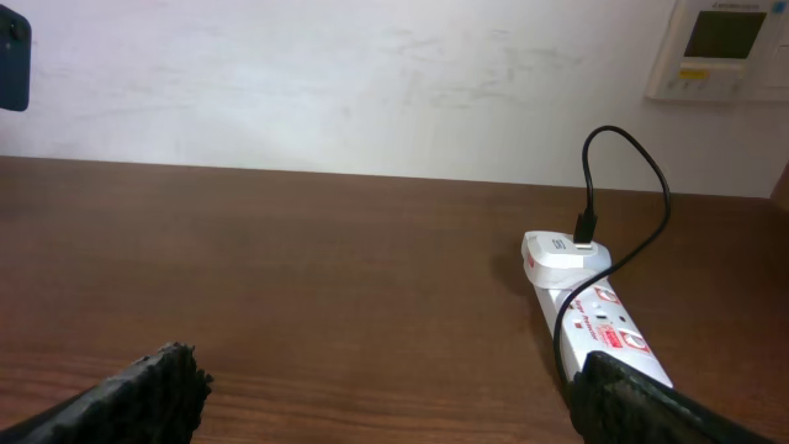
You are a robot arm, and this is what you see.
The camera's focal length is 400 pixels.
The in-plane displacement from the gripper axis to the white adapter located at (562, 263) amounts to 0.15 metres right and 0.11 metres down.
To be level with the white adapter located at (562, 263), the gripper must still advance 0.23 metres.
